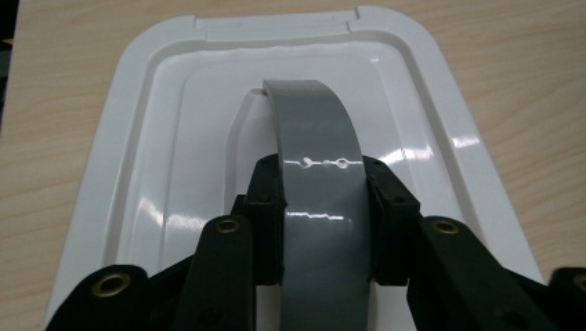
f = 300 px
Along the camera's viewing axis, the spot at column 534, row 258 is 14.0 centimeters out.
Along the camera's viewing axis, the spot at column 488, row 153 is 17.6 centimeters out.
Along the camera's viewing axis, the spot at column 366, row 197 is 8.6 centimeters out.
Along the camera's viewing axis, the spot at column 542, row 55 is 21.4 centimeters out.
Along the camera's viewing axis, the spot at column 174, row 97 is 17.4 centimeters out.
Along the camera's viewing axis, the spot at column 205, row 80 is 18.0 centimeters out.
